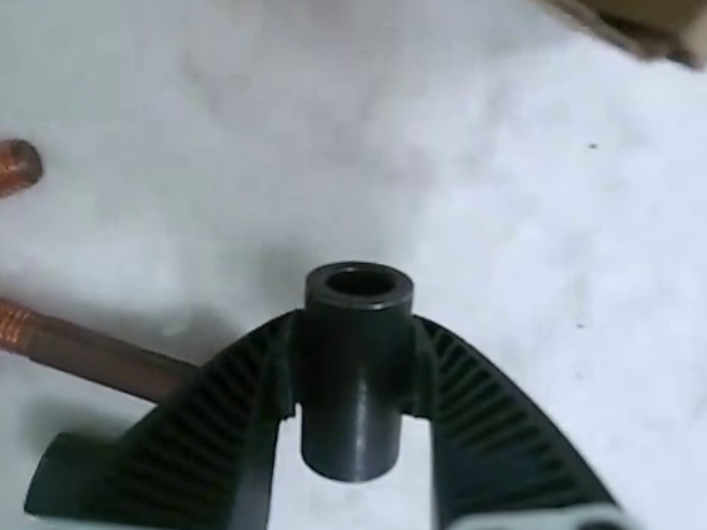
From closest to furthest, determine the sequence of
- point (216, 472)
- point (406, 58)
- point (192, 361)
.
point (216, 472), point (406, 58), point (192, 361)

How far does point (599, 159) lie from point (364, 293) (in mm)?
52

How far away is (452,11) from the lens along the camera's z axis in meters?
0.119

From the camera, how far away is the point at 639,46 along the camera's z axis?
8.5 centimetres

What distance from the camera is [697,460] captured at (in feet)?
0.499

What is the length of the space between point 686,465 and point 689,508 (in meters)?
0.012

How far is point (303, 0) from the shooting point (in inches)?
4.69

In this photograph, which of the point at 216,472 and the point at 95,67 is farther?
the point at 95,67

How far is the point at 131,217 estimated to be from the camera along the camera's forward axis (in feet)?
0.445

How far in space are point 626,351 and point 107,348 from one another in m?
0.108

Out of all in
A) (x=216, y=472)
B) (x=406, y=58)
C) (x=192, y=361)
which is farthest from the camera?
(x=192, y=361)

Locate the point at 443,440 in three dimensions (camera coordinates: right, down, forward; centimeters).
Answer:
(1.3, 2.5, 9.7)

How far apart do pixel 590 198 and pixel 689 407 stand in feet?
0.179

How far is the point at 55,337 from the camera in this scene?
0.137 m

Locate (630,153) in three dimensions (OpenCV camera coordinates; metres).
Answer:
(0.053, -0.021, 0.127)

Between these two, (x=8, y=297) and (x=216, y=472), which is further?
(x=8, y=297)

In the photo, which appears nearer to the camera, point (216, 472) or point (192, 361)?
point (216, 472)

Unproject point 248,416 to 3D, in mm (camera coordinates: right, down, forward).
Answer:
(-16, 23, 102)

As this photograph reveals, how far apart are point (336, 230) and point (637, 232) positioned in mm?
60

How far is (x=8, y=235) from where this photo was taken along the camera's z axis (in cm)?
13.8

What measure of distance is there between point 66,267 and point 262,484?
0.067 m

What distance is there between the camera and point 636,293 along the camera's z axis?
0.451 feet

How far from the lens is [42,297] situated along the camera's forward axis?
14.3cm
